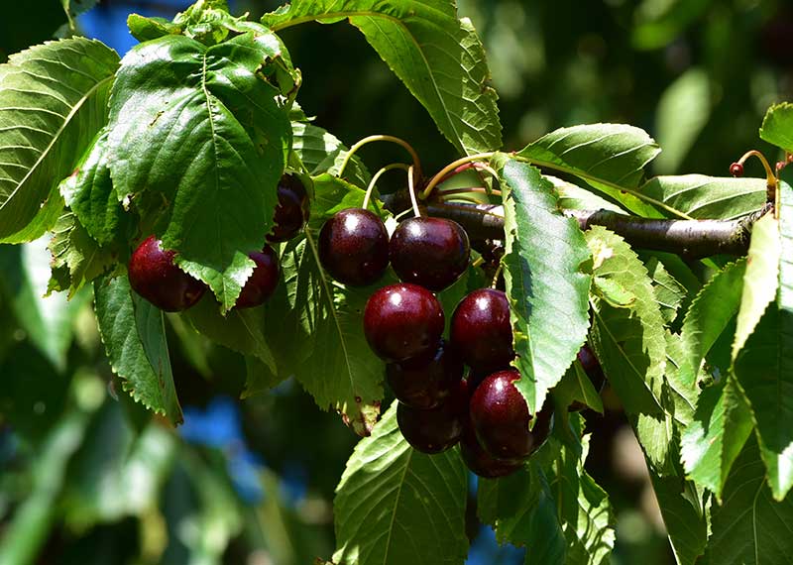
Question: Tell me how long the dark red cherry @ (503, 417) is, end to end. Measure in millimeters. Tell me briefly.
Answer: Along its longest axis, the dark red cherry @ (503, 417) measures 24mm.

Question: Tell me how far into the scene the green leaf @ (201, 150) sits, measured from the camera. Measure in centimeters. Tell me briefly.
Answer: The distance from the camera to the green leaf @ (201, 150) is 46.1cm.

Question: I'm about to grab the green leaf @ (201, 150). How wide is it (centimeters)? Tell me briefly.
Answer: Edge to edge, the green leaf @ (201, 150) spans 5.0cm.

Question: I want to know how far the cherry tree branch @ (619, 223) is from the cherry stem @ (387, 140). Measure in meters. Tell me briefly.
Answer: The cherry tree branch @ (619, 223) and the cherry stem @ (387, 140) are 0.083m apart.

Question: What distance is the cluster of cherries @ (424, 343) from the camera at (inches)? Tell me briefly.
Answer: The distance between the lens and the cluster of cherries @ (424, 343) is 18.8in.

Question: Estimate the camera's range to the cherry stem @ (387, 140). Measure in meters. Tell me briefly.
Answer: In camera coordinates, the cherry stem @ (387, 140) has a depth of 0.556m.

